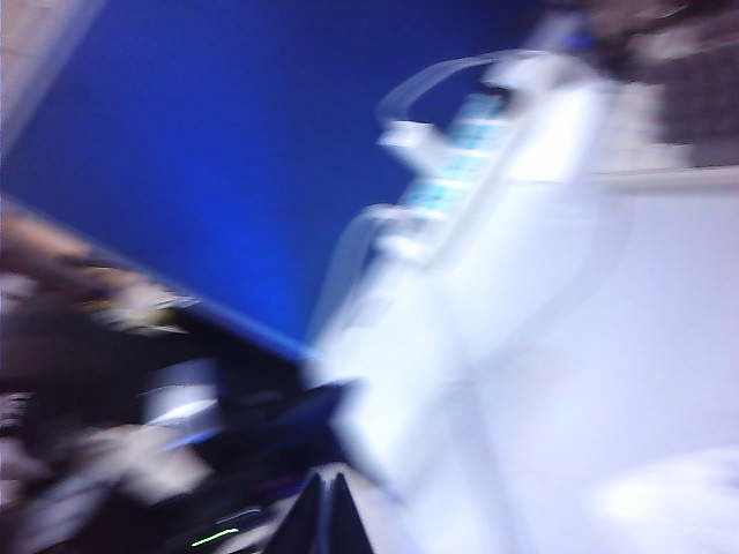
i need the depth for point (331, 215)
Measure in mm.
approx. 660 mm

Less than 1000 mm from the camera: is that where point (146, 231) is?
yes

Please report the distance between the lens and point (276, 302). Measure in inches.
approx. 26.8 in

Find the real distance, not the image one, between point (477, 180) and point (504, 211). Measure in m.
approx. 0.057 m

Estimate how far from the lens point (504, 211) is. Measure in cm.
approx. 54.3 cm

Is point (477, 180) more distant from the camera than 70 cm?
no

